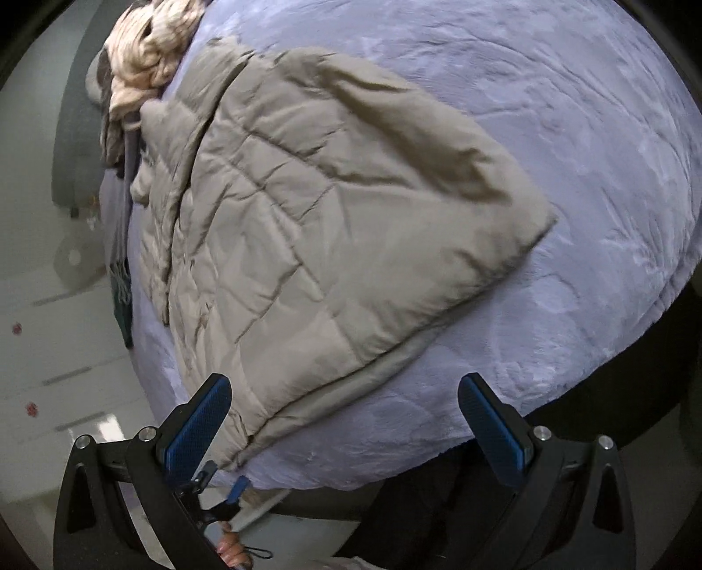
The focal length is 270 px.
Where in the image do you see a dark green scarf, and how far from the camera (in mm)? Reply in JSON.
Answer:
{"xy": [122, 298], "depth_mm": 725}

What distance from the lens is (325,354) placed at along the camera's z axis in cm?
13.6

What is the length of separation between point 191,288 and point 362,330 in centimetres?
23.2

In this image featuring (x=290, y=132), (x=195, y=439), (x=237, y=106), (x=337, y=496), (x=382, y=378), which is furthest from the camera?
(x=337, y=496)

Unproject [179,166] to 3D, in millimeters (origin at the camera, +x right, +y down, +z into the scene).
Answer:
(-201, -160, 251)

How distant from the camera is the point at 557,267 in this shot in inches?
3.82

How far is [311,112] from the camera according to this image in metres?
0.141

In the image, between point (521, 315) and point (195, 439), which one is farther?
point (521, 315)

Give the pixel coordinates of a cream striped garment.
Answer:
(148, 48)

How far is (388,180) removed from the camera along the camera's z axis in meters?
0.115

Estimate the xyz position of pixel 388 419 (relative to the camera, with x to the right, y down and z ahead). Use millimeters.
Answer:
(25, 72, 151)

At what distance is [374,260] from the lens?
115 millimetres

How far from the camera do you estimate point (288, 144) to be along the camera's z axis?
156mm

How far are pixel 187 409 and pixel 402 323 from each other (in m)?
0.089

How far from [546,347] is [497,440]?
0.065 metres

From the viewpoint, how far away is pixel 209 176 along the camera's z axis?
0.223 metres

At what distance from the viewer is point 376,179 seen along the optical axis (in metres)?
0.119

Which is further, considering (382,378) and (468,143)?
(382,378)

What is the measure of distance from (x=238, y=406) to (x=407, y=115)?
8.85 inches
